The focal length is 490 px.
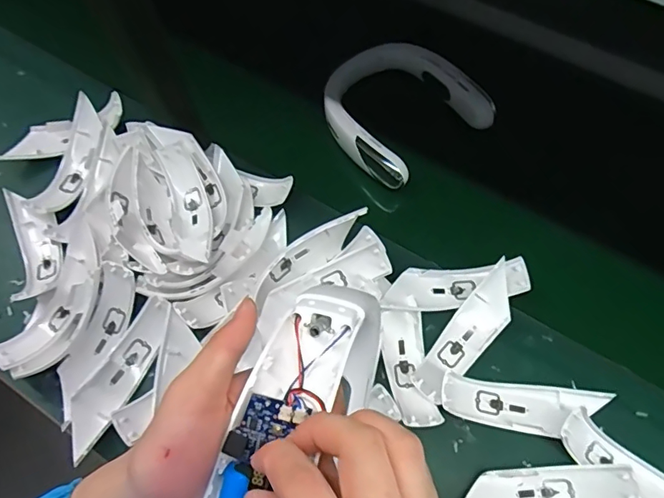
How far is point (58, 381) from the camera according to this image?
0.568 metres

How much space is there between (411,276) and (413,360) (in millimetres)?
99

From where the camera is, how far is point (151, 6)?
40.04 inches

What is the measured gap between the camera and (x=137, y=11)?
1.016 metres

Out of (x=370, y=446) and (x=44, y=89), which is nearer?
(x=370, y=446)

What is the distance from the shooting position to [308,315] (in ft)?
0.890

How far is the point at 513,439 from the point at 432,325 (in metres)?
0.149

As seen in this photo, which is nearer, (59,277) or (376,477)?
(376,477)

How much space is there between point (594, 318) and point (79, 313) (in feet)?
2.510

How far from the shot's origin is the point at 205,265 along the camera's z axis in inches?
22.70

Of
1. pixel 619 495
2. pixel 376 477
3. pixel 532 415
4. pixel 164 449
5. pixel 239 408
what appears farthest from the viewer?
pixel 532 415

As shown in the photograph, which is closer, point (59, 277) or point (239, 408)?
point (239, 408)

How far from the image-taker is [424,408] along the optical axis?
1.681 feet

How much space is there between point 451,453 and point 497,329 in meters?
0.147

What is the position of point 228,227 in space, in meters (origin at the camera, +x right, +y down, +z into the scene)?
(-0.130, -0.027, 0.612)

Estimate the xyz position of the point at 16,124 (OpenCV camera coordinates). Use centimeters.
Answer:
(-47.5, -18.8, 73.1)

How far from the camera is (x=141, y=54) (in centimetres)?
112.5

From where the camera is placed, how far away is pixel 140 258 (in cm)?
56.4

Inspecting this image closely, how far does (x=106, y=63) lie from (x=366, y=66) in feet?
2.419

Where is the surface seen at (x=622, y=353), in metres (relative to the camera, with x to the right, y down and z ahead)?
(0.458, 0.164, 0.765)

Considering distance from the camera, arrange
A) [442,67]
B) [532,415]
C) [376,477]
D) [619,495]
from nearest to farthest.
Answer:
[376,477] → [619,495] → [532,415] → [442,67]

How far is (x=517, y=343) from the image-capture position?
0.577 meters

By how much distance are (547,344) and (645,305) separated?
309mm
